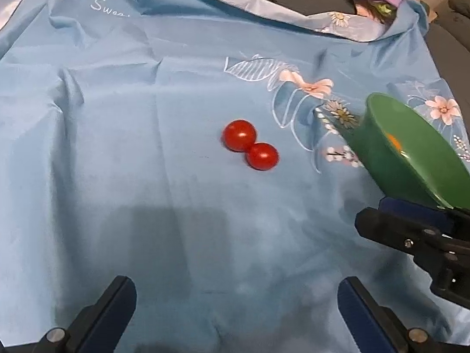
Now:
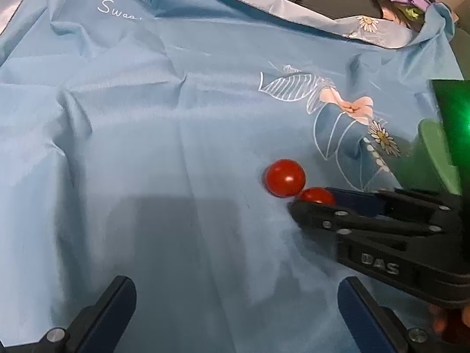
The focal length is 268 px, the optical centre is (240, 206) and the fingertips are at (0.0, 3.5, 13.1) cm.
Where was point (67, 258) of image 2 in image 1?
[60, 194]
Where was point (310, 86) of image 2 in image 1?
[271, 68]
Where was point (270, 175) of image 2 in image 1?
[226, 133]
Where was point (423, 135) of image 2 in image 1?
[370, 106]
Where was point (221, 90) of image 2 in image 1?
[192, 71]
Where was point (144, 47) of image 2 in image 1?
[130, 38]
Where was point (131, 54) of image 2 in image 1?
[118, 43]
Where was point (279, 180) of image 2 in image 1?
[233, 136]
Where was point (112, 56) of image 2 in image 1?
[102, 45]
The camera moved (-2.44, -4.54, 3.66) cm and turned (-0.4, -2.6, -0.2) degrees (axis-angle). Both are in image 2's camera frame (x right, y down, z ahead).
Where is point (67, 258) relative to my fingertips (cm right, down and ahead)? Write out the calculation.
Same point in image 1: (60, 194)
Lens distortion: too large to triangulate
Estimated depth ≈ 12.2 cm
Right of the camera ≈ -9.4 cm
Down from the camera ≈ 2.8 cm
From the fingertips = (right, down, depth) − fingertips = (-9.4, 2.8, 12.2) − (0.0, 3.5, 13.1) = (-9.4, -0.7, -0.9) cm
Between the fingers? no
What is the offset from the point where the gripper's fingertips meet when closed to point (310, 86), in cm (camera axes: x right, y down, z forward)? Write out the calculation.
Same point in image 1: (271, 68)
Lens distortion: too large to triangulate
Estimated depth ≈ 28.7 cm
Right of the camera ≈ 8.3 cm
Down from the camera ≈ -14.2 cm
From the fingertips = (right, down, depth) − fingertips = (8.3, -14.2, 28.7) − (0.0, 3.5, 13.1) = (8.3, -17.7, 15.6) cm
Between the fingers? no
